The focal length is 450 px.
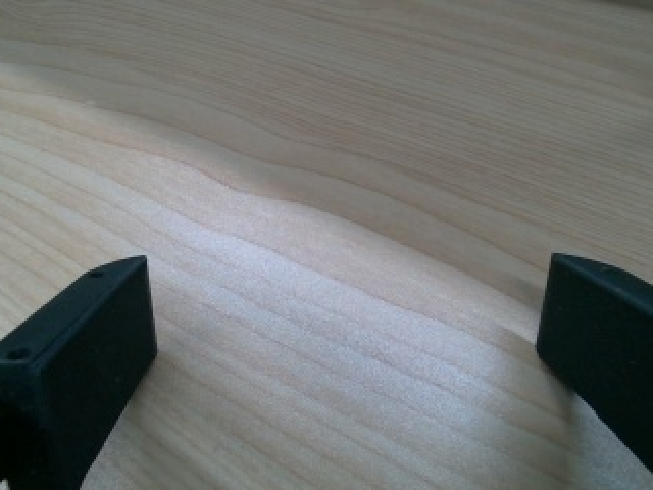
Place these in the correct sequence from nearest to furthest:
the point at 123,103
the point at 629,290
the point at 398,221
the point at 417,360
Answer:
1. the point at 629,290
2. the point at 417,360
3. the point at 398,221
4. the point at 123,103

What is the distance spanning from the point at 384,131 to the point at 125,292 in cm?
9.5

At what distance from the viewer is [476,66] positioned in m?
0.163

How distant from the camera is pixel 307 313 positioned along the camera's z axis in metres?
0.097

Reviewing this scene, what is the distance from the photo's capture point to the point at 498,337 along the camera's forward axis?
0.097 m

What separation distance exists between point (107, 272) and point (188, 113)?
8.1 cm

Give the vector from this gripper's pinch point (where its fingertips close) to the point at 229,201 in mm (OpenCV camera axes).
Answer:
(-29, -18, 3)

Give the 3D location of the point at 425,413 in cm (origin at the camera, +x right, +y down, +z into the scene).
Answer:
(1.9, 3.2, 8.6)

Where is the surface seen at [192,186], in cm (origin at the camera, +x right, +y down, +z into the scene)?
(-3.6, -1.6, 11.9)

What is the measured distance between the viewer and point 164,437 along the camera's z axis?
80mm

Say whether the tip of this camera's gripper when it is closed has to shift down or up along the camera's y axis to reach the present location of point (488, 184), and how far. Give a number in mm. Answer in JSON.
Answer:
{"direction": "up", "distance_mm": 23}

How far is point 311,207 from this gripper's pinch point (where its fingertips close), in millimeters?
18

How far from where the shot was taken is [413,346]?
0.309 ft

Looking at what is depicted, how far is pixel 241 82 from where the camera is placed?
0.490 ft

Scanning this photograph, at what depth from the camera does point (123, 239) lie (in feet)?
0.348

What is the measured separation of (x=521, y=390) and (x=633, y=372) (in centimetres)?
2.6

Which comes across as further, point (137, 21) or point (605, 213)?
point (137, 21)

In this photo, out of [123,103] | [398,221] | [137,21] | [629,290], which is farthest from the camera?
[137,21]

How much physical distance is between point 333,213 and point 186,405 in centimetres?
5.8

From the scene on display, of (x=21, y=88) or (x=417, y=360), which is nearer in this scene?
(x=417, y=360)

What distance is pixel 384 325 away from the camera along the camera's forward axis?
0.317 feet

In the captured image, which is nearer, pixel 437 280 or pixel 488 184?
pixel 437 280

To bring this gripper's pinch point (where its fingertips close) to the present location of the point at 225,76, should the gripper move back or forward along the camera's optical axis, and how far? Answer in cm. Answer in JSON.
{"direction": "forward", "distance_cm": 3.8}

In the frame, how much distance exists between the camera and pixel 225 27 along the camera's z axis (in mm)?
172

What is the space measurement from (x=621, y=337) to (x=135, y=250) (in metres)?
0.098

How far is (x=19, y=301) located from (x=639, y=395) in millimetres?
117

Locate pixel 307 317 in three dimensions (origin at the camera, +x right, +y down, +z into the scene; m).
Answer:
(-0.004, 0.016, 0.097)
